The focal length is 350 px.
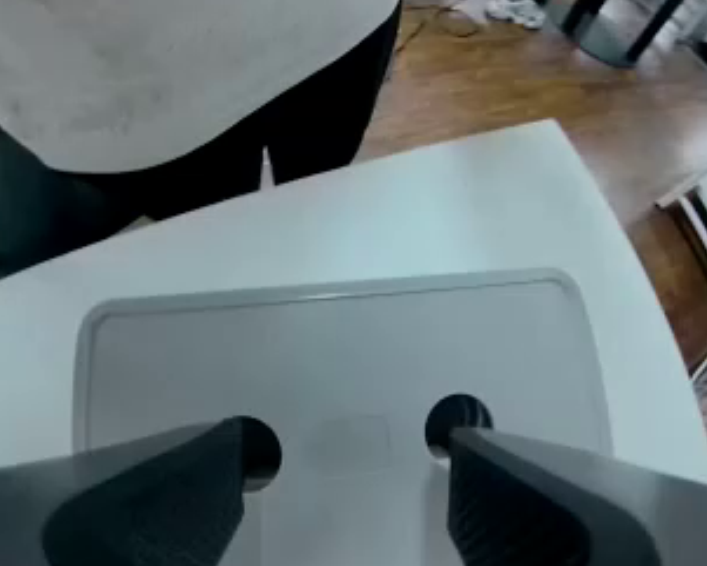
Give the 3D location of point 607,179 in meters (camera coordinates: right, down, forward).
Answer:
(0.862, -0.342, 1.023)

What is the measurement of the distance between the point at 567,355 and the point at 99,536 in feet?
0.796

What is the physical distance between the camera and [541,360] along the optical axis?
20.8 centimetres

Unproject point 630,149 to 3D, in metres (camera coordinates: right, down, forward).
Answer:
(1.041, -0.490, 1.076)

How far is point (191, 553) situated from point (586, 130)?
1.478 meters

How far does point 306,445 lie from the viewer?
0.189 meters

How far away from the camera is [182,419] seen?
187 millimetres

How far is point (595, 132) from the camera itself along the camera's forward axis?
1.085 m

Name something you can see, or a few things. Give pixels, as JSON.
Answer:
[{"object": "grey box lid", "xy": [332, 348]}]

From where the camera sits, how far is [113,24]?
5.08 inches

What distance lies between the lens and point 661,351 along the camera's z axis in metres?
0.208

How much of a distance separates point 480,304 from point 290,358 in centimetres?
12.1

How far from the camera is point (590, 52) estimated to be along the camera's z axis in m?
1.241

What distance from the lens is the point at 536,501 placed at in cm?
5.4

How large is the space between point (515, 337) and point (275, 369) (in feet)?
0.483
